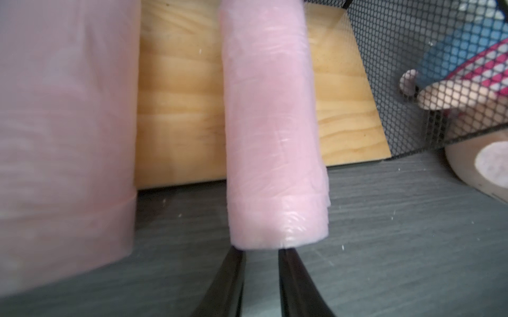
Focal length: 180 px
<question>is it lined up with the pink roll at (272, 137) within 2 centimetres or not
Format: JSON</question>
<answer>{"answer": false}</answer>
